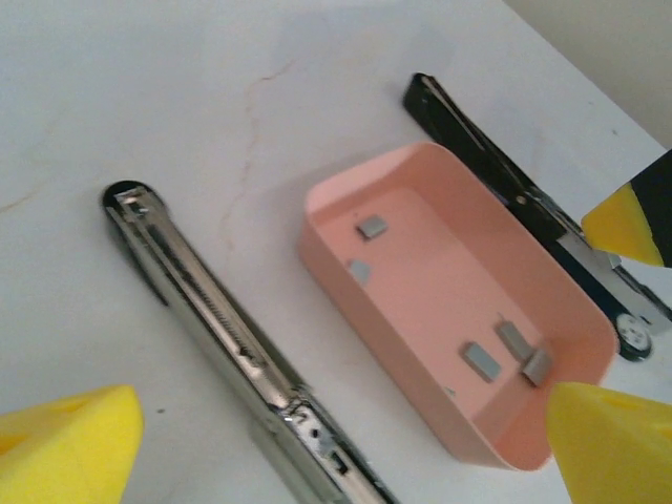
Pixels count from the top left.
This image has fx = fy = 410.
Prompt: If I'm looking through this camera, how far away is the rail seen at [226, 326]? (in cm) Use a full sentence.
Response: The depth of the rail seen at [226, 326] is 19.2 cm.

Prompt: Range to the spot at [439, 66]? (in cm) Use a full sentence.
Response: The estimated depth of the spot at [439, 66] from the camera is 43.4 cm.

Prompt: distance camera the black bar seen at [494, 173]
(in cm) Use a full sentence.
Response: Seen from the camera, the black bar seen at [494, 173] lies at a depth of 33.8 cm.

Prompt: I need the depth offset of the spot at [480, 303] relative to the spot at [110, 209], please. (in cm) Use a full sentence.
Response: From the camera, the spot at [480, 303] is more distant than the spot at [110, 209] by 7.9 cm.

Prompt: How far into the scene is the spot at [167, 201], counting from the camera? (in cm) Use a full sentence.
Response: From the viewpoint of this photo, the spot at [167, 201] is 24.5 cm away.

